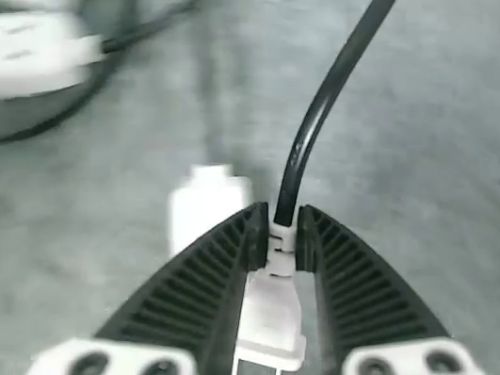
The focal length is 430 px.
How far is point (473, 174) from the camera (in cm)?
21.2
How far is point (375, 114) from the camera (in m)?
0.21
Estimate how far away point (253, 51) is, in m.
0.21
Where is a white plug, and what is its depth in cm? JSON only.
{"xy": [47, 49], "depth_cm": 19.9}
